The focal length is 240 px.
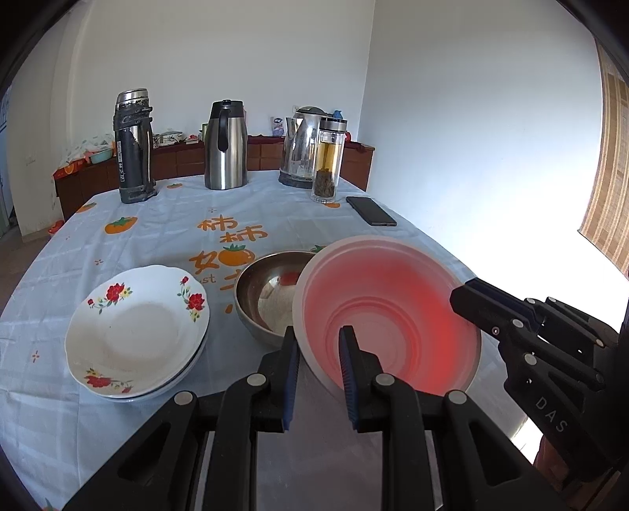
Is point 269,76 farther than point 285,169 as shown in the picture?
Yes

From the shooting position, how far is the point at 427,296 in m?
0.15

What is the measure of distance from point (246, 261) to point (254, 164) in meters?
2.07

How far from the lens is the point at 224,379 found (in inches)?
7.73

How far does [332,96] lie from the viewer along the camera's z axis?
220.5 centimetres

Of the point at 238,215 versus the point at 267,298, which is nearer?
the point at 267,298

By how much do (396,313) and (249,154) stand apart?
2.29 metres

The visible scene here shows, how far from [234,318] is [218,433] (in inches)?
8.58

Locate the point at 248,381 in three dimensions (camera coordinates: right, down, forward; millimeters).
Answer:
(-24, 39, 76)

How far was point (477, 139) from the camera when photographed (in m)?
1.17

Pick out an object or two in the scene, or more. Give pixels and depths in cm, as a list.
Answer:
- steel bowl (271, 295): 24.6 cm
- stacked floral plates (137, 330): 20.8 cm
- tablecloth (165, 244): 36.3 cm
- pink plastic bowl (389, 315): 16.8 cm

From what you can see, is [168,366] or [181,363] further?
[168,366]

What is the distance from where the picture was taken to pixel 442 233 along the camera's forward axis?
5.454 ft

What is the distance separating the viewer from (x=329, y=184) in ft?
1.86

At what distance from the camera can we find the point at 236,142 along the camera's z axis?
1.801ft

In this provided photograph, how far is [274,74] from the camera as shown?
1875mm

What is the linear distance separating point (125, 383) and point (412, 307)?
24.6 centimetres

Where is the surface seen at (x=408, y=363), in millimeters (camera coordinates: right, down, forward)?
(62, 63, 149)
